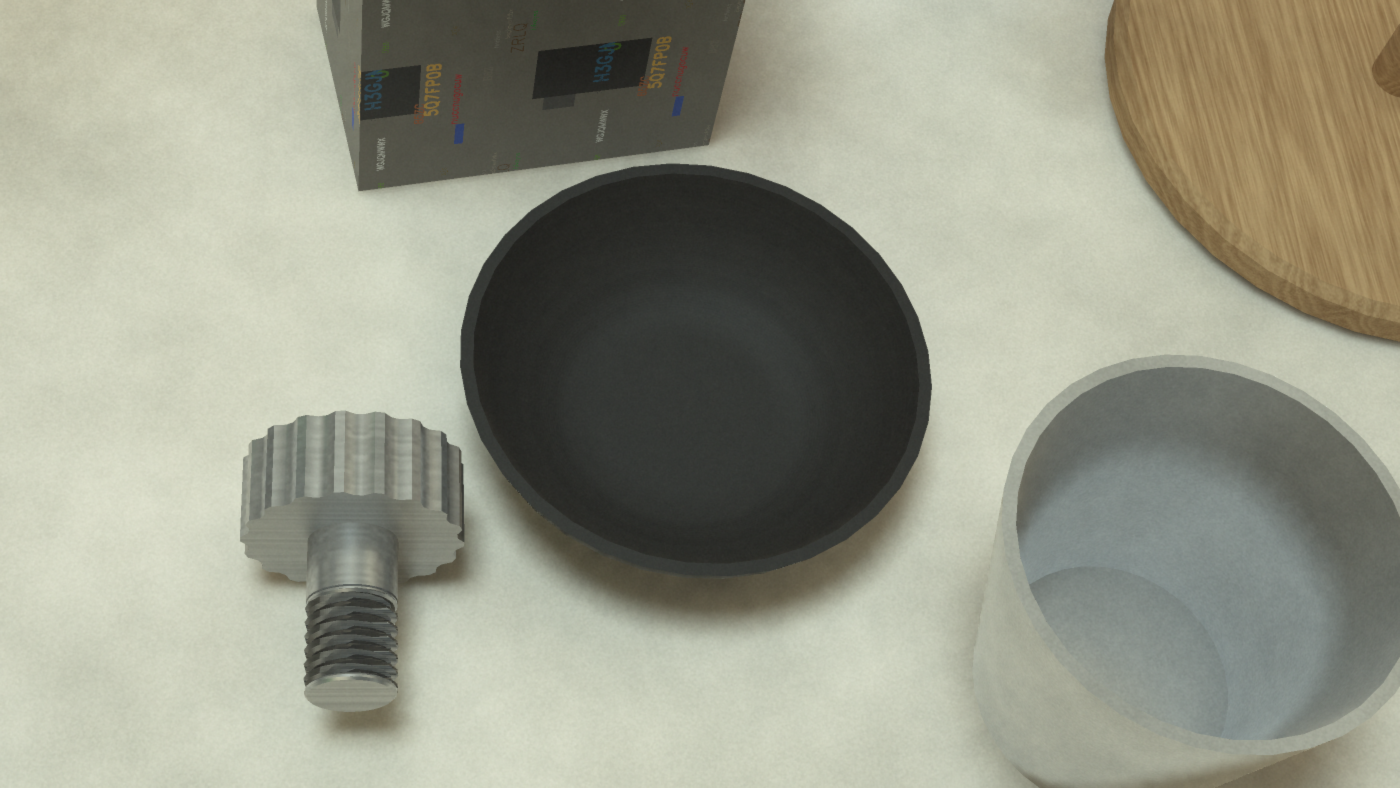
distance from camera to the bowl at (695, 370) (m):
0.532
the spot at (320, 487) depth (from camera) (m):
0.457
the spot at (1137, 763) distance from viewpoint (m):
0.447
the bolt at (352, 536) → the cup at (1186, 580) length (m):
0.195
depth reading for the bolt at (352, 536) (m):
0.465
